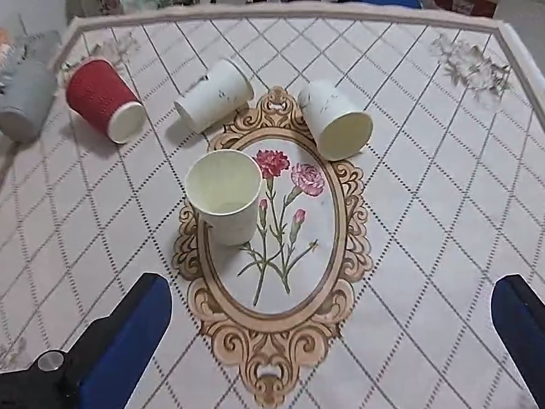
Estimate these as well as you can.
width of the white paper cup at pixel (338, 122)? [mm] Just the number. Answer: 64
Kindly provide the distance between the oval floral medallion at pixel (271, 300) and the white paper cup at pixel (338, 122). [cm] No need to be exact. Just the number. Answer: 20
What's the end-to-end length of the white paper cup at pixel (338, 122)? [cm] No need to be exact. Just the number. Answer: 10
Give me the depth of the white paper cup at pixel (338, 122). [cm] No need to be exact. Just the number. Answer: 43
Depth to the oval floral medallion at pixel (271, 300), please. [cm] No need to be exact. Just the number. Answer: 37
